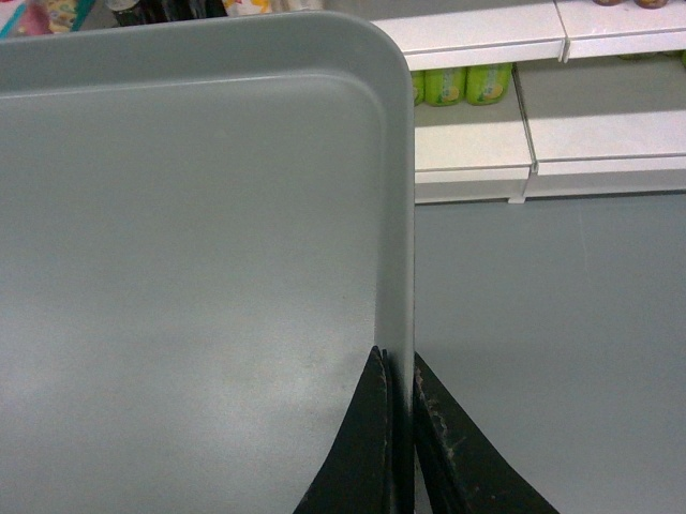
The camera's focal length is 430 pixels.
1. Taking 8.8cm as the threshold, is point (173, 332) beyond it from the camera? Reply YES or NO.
YES.
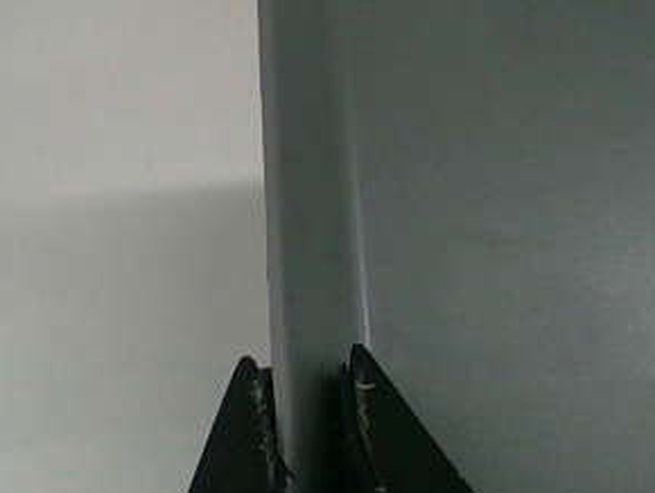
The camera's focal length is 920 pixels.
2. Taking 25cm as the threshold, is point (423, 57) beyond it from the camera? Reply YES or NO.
NO.
